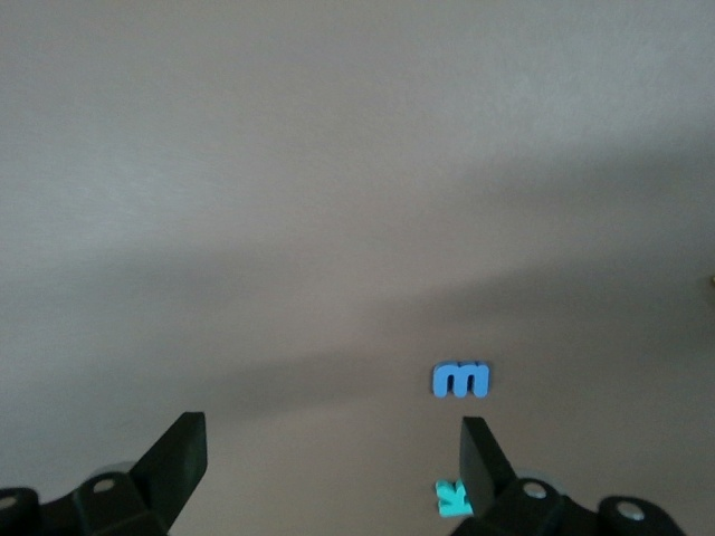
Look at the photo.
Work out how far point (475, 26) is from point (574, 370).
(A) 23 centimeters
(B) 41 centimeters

A

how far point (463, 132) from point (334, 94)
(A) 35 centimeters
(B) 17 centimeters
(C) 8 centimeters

C

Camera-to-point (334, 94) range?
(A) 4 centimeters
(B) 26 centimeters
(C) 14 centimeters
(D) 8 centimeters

B

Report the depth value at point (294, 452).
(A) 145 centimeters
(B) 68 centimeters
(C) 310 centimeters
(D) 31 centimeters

D

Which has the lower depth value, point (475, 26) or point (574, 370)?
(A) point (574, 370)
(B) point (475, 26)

B

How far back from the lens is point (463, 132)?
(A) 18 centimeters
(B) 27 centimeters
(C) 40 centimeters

B

